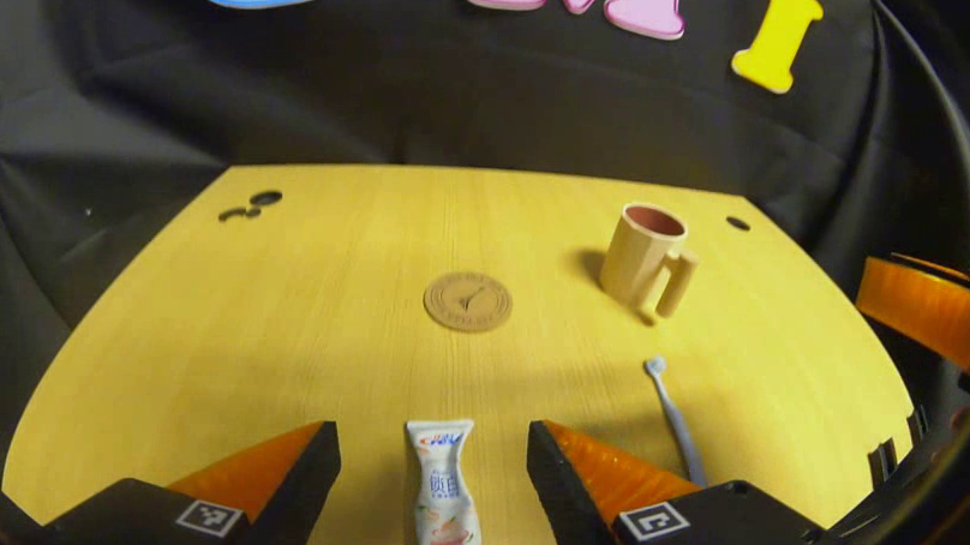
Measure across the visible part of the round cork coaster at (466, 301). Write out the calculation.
True size ≈ 9.3 cm
Edges: (424, 302), (512, 302)
Size in the image = 512 - 424 = 88 px
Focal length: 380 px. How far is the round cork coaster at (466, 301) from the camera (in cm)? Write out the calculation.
Distance from the camera = focal length * true size / size in the image = 380 * 9.3 / 88 = 40.2 cm
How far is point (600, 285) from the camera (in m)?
0.428
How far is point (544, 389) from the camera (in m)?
0.306
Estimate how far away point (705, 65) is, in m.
0.462
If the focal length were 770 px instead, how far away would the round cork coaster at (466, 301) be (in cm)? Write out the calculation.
Distance from the camera = focal length * true size / size in the image = 770 * 9.3 / 88 = 81.4 cm
